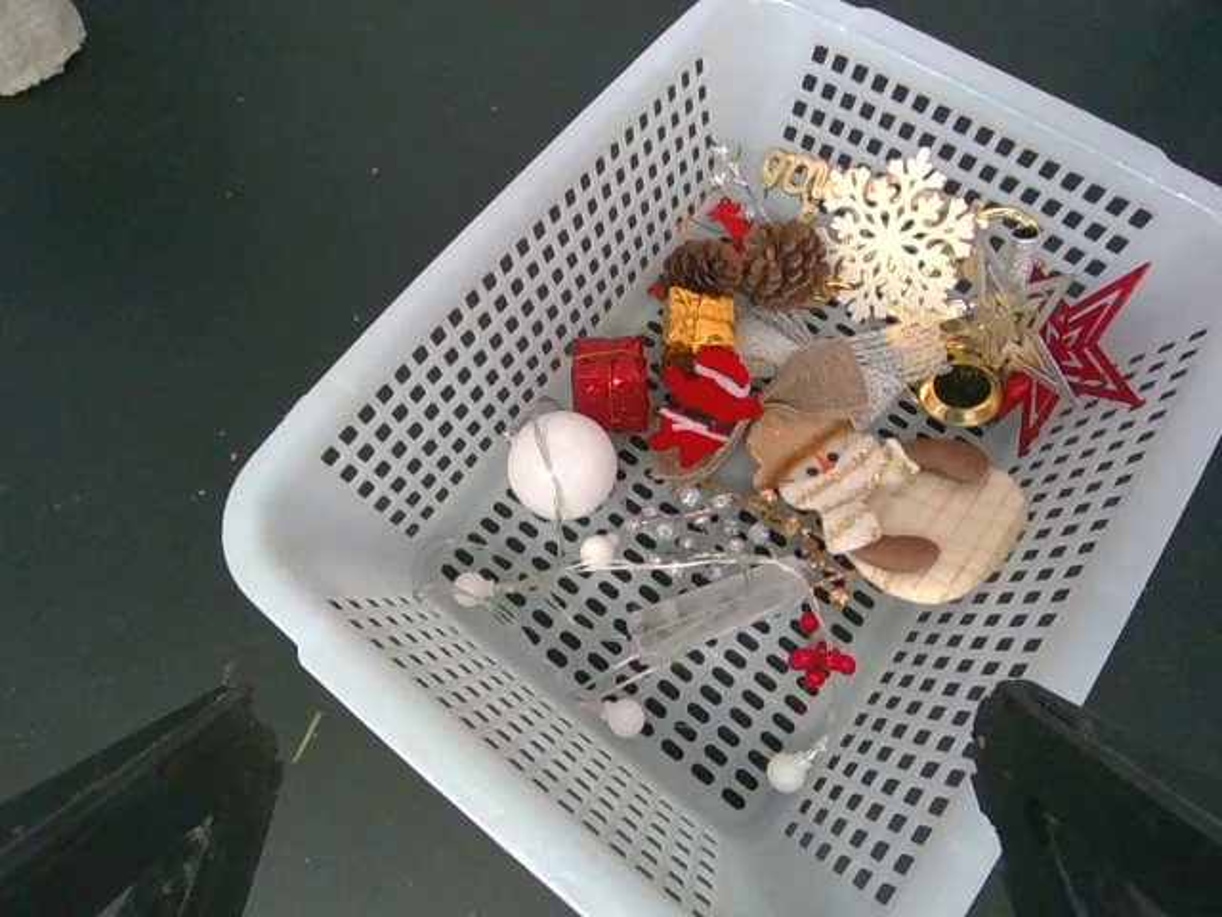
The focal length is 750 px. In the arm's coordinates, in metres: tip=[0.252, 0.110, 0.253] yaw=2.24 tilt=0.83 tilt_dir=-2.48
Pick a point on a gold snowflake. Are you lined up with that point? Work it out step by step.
Gold snowflake: at (896, 234)
Where the gripper would land if lowered vertically: (621, 745)
Gap right in the image ≈ 0.135 m
Gap up in the image ≈ 0.231 m
Image right, in the arm's axes = (cos(yaw), sin(yaw)) = (cos(2.24), sin(2.24)) = (-0.620, 0.784)
Image up, in the arm's axes = (-sin(yaw), cos(yaw)) = (-0.784, -0.620)
Move = gap right * image right + gap up * image up = 0.135 * (-0.620, 0.784) + 0.231 * (-0.784, -0.620) = (-0.265, -0.037) m
Target = tip + move = (0.252, 0.110) + (-0.265, -0.037) = (-0.013, 0.073) m
Length of the move = sqrt((-0.265)^2 + (-0.037)^2) = 0.268 m
Lined up (within 0.02 m)? 0.268 >= 0.02, so no
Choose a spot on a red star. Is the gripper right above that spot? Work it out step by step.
Red star: at (1087, 354)
Where the gripper would land if lowered vertically: (621, 745)
Gap right in the image ≈ 0.200 m
Gap up in the image ≈ 0.154 m
Image right, in the arm's axes = (cos(yaw), sin(yaw)) = (cos(2.24), sin(2.24)) = (-0.620, 0.784)
Image up, in the arm's axes = (-sin(yaw), cos(yaw)) = (-0.784, -0.620)
Move = gap right * image right + gap up * image up = 0.200 * (-0.620, 0.784) + 0.154 * (-0.784, -0.620) = (-0.245, 0.061) m
Target = tip + move = (0.252, 0.110) + (-0.245, 0.061) = (0.007, 0.171) m
Length of the move = sqrt((-0.245)^2 + 0.061^2) = 0.252 m
Lined up (within 0.02 m)? 0.252 >= 0.02, so no
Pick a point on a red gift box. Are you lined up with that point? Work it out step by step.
Red gift box: at (611, 383)
Where the gripper would land if lowered vertically: (621, 745)
Gap right in the image ≈ -0.003 m
Gap up in the image ≈ 0.151 m
Image right, in the arm's axes = (cos(yaw), sin(yaw)) = (cos(2.24), sin(2.24)) = (-0.620, 0.784)
Image up, in the arm's axes = (-sin(yaw), cos(yaw)) = (-0.784, -0.620)
Move = gap right * image right + gap up * image up = -0.003 * (-0.620, 0.784) + 0.151 * (-0.784, -0.620) = (-0.117, -0.096) m
Target = tip + move = (0.252, 0.110) + (-0.117, -0.096) = (0.135, 0.014) m
Length of the move = sqrt((-0.117)^2 + (-0.096)^2) = 0.151 m
Lined up (within 0.02 m)? 0.151 >= 0.02, so no
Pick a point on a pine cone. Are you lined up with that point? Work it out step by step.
Pine cone: at (783, 262)
Where the gripper would land if lowered vertically: (621, 745)
Gap right in the image ≈ 0.080 m
Gap up in the image ≈ 0.215 m
Image right, in the arm's axes = (cos(yaw), sin(yaw)) = (cos(2.24), sin(2.24)) = (-0.620, 0.784)
Image up, in the arm's axes = (-sin(yaw), cos(yaw)) = (-0.784, -0.620)
Move = gap right * image right + gap up * image up = 0.080 * (-0.620, 0.784) + 0.215 * (-0.784, -0.620) = (-0.218, -0.071) m
Target = tip + move = (0.252, 0.110) + (-0.218, -0.071) = (0.034, 0.039) m
Length of the move = sqrt((-0.218)^2 + (-0.071)^2) = 0.229 m
Lined up (within 0.02 m)? 0.229 >= 0.02, so no
